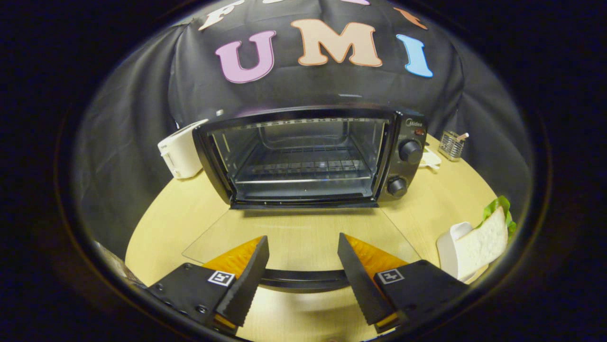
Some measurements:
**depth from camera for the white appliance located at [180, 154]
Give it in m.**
0.352 metres

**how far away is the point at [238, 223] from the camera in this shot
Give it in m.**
0.269 metres

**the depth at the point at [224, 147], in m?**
0.232 metres

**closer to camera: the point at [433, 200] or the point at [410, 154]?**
the point at [410, 154]

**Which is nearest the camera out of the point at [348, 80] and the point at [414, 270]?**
the point at [414, 270]

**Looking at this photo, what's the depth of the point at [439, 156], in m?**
0.427 metres

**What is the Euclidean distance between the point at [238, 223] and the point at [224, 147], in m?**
0.164 metres

